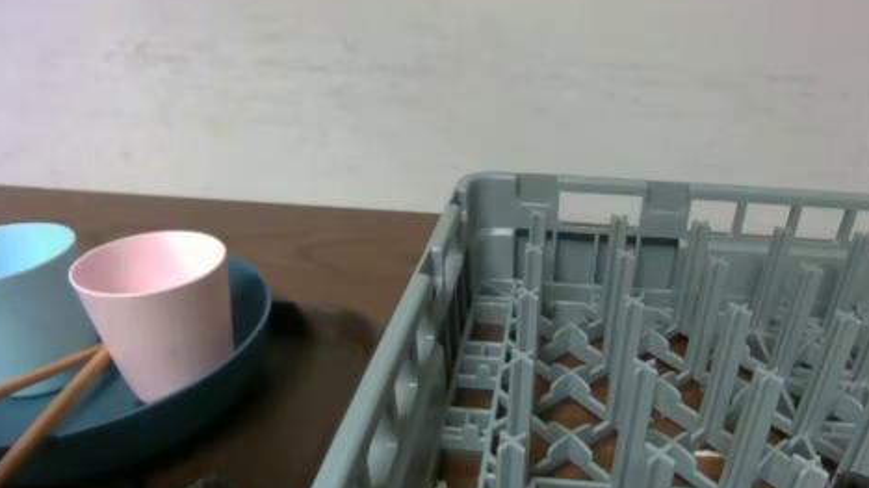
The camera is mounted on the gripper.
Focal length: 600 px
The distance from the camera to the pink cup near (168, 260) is 343 mm.
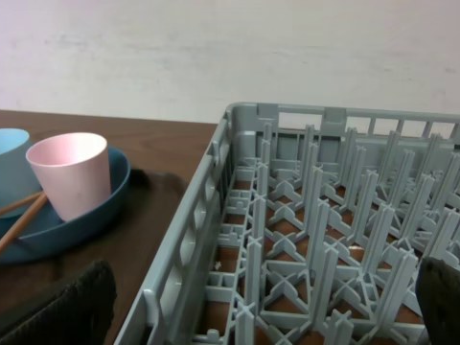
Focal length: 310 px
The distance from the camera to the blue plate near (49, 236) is 279 mm.
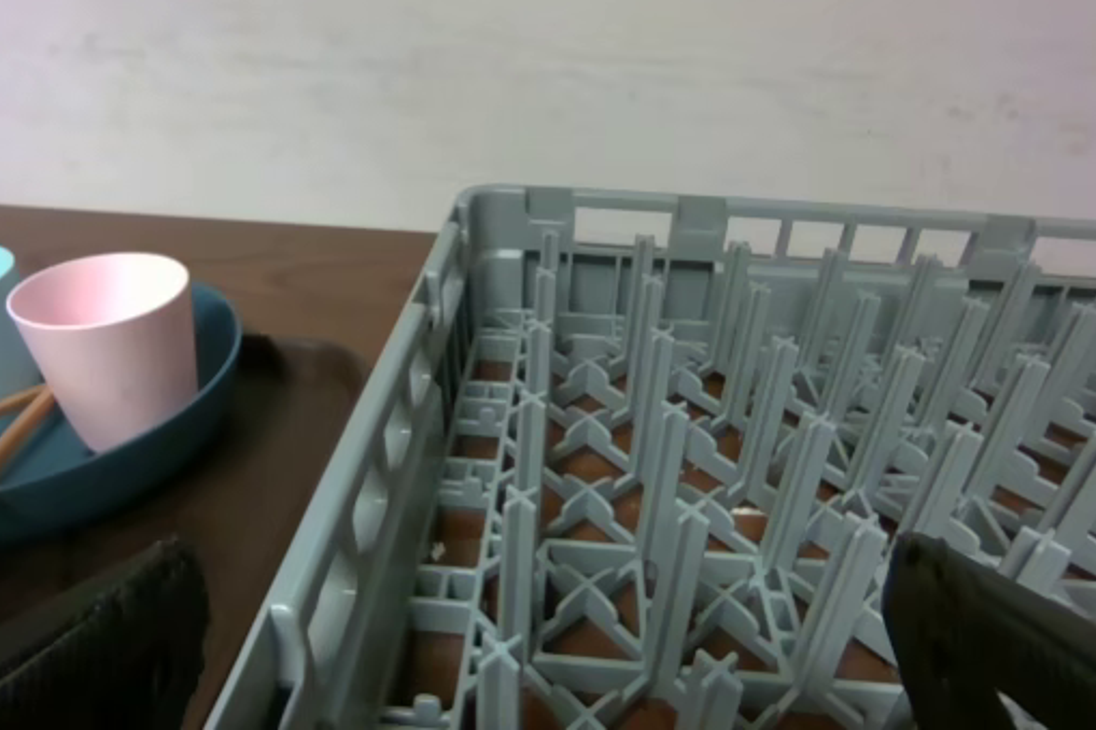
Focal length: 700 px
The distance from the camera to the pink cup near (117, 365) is 302 mm.
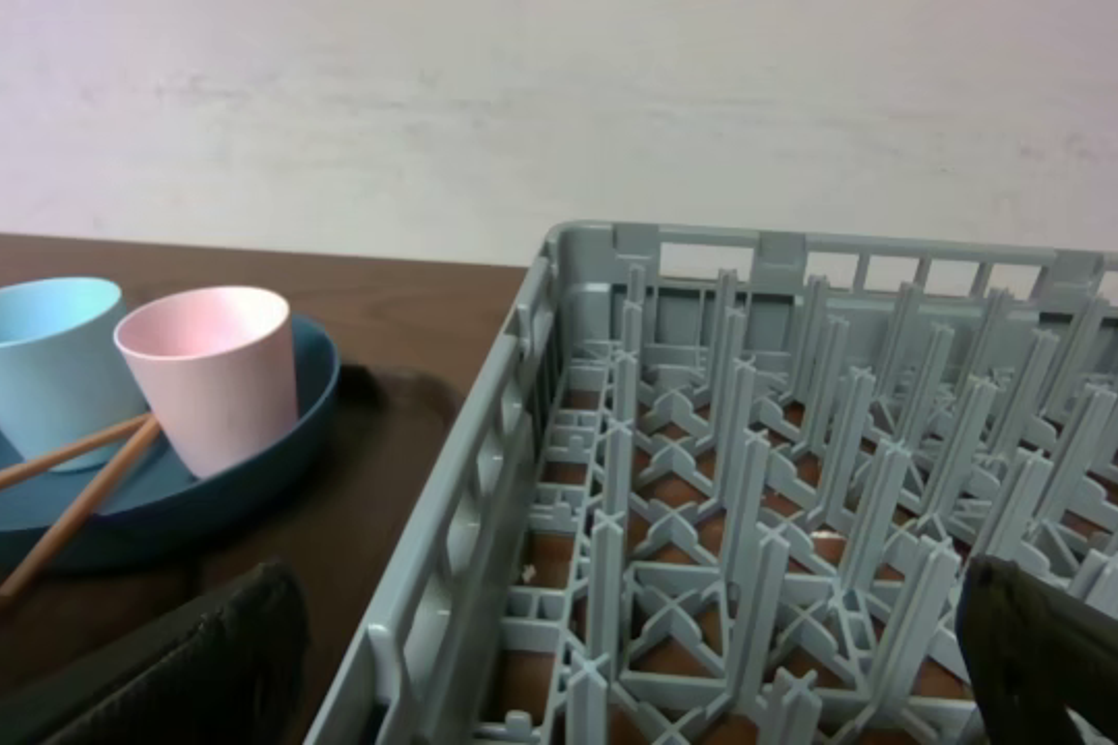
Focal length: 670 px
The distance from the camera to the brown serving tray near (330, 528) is 327 mm.
